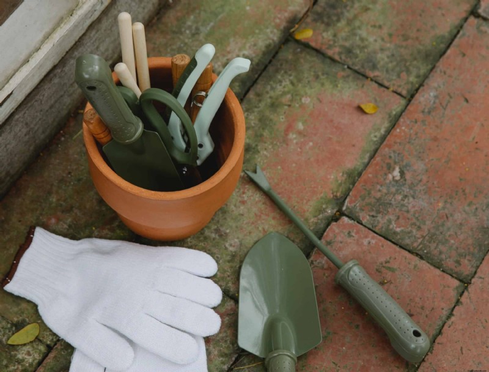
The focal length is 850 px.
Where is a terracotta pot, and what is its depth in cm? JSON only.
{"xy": [176, 203], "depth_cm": 89.2}
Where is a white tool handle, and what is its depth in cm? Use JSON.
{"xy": [186, 90], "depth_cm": 87.6}
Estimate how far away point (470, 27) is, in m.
1.20
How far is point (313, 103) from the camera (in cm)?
114.6
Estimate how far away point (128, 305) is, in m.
0.98
